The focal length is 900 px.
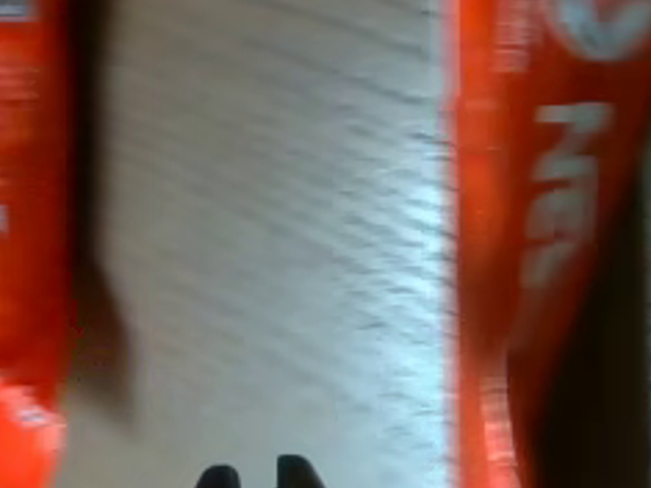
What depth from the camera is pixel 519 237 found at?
0.337ft

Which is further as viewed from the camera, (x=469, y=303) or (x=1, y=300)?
(x=1, y=300)

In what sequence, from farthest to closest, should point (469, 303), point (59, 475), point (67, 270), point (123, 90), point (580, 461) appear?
point (59, 475)
point (67, 270)
point (123, 90)
point (580, 461)
point (469, 303)

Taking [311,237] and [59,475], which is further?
[59,475]

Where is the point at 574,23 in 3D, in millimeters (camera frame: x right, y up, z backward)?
(26, 23, -96)

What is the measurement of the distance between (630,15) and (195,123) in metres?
0.078

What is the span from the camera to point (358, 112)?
0.135 m

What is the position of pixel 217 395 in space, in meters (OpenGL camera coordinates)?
(-0.021, -0.029, -0.173)

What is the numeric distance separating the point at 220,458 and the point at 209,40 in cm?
8.3

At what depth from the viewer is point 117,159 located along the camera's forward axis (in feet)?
0.543

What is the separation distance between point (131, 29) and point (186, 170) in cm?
2.6

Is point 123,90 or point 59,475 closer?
point 123,90

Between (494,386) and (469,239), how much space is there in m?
0.018

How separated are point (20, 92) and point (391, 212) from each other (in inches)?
2.56

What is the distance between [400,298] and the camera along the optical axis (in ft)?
0.470

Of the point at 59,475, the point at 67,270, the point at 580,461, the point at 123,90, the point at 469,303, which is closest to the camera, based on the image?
the point at 469,303

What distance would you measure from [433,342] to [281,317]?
2.9cm

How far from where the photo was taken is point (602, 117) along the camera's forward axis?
0.334 feet

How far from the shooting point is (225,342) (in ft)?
0.549

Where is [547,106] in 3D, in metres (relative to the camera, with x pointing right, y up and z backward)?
(0.023, 0.015, -0.098)

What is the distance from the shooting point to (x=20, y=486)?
18.2 cm

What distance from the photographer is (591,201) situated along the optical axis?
0.106 meters

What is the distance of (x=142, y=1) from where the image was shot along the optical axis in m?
0.149
